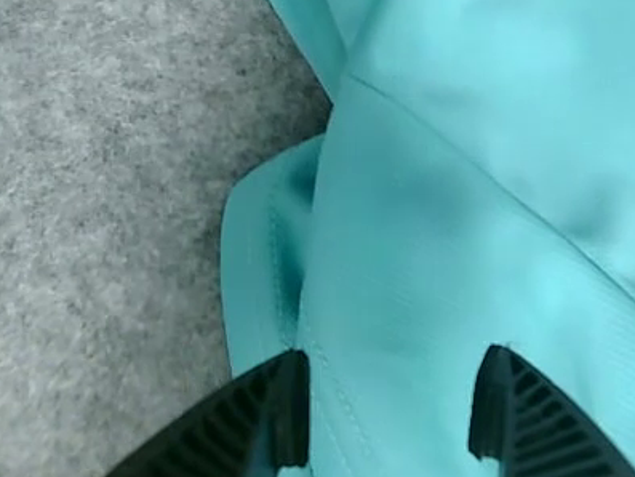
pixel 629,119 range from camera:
0.183 m
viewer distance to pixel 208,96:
0.202 m
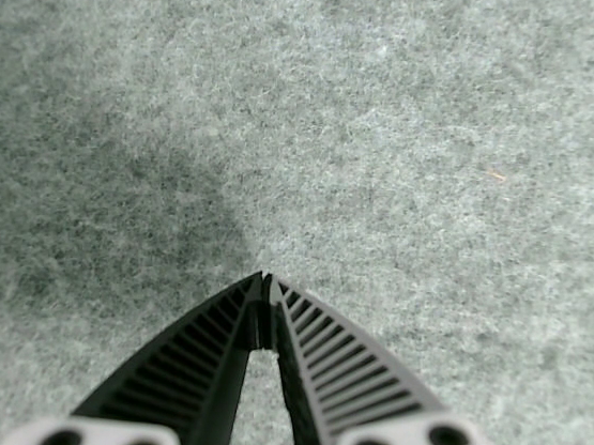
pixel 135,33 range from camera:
0.135 m
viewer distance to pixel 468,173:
0.140 m
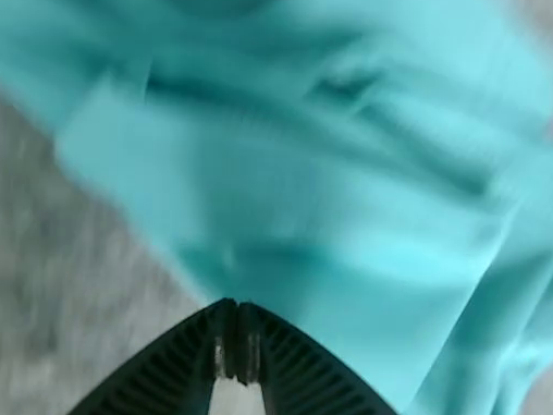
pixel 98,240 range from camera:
0.157 m
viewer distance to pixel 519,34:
0.152 m
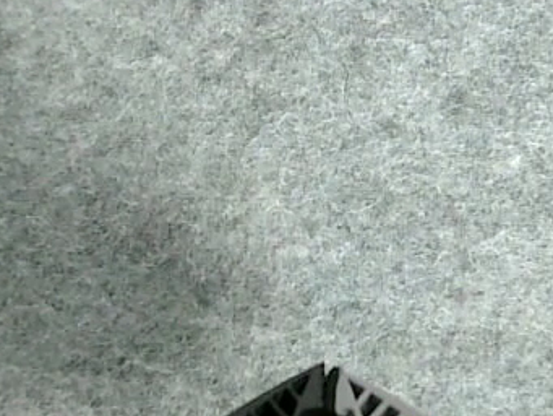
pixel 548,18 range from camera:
0.174 m
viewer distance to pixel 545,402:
0.155 m
